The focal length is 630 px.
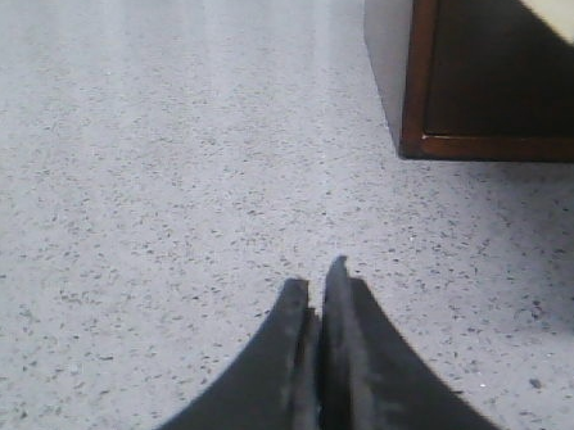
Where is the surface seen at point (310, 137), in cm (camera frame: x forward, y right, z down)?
(36.5, 1.3, -4.5)

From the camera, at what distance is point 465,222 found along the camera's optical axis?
0.285 metres

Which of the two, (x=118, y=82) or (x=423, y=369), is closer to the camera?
(x=423, y=369)

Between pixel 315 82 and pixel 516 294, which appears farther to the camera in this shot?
pixel 315 82

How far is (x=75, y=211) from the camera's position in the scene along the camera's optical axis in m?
0.294

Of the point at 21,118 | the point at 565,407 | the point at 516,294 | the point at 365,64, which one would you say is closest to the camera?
the point at 565,407

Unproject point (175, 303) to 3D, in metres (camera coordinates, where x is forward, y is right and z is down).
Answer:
(0.237, -0.041, 0.032)

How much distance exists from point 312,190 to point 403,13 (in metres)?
0.107

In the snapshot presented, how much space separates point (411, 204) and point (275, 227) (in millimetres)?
68

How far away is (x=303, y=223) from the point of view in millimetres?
284

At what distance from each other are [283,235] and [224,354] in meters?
0.075

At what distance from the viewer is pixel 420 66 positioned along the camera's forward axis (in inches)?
12.36

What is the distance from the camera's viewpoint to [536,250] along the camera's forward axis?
0.870ft

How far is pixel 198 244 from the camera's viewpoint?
270mm

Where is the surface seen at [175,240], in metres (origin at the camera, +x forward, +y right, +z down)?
(0.272, -0.047, 0.011)

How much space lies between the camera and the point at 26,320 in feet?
0.753

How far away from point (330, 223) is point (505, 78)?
4.79 inches

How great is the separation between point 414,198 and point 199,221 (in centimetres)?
10.3

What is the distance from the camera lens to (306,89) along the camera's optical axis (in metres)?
0.435

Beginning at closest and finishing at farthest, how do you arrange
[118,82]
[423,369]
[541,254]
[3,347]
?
1. [423,369]
2. [3,347]
3. [541,254]
4. [118,82]

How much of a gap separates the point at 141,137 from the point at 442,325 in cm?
21.3

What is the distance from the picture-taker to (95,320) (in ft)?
0.753

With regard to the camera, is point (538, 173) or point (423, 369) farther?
point (538, 173)
